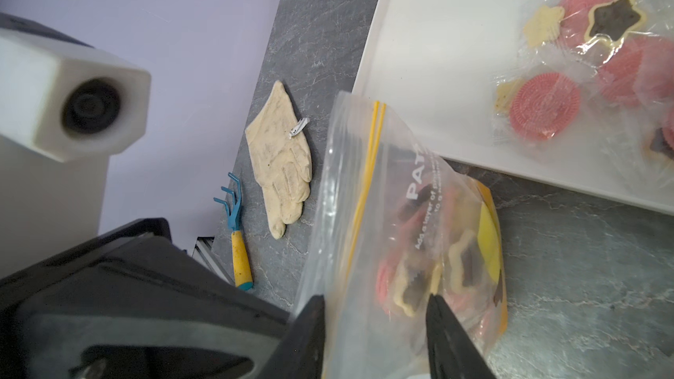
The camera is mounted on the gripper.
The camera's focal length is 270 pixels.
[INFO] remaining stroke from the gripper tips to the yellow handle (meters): 0.242
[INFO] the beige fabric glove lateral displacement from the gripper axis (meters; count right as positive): -0.155
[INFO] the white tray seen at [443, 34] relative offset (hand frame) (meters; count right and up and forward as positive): (0.075, 0.075, 0.255)
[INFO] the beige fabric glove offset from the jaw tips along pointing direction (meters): 0.333
